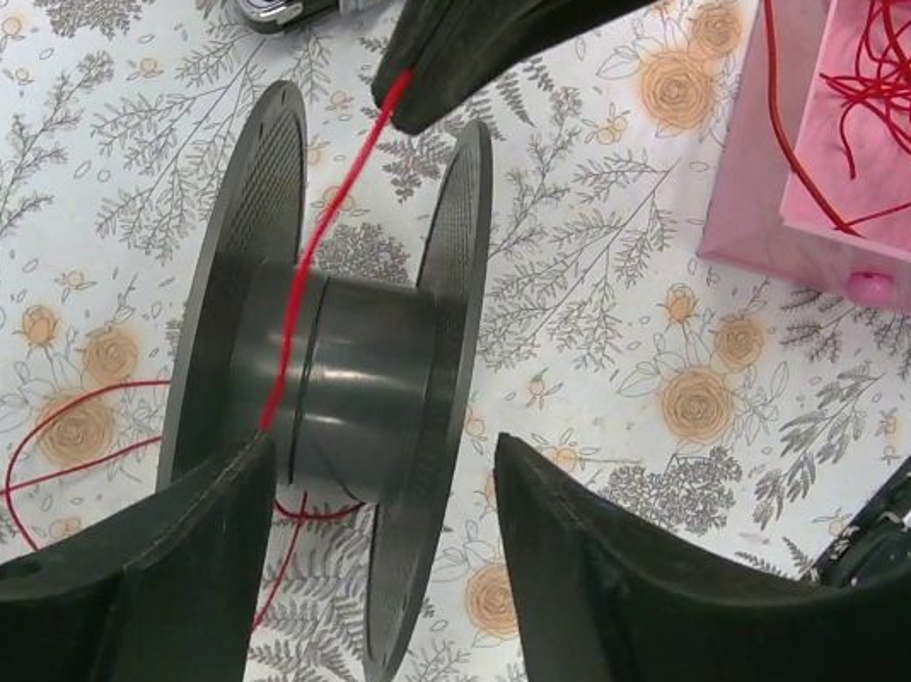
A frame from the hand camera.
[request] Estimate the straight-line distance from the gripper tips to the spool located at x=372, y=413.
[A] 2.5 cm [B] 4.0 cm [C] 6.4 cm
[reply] [C] 6.4 cm
